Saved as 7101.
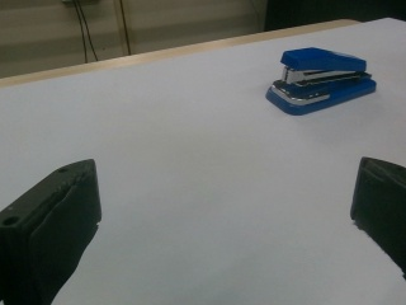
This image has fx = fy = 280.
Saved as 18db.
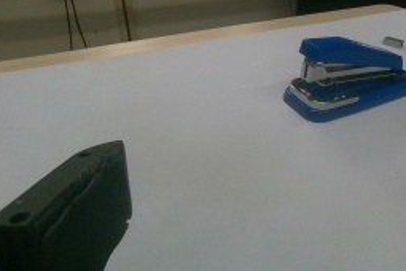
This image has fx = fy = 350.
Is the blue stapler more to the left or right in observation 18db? Right.
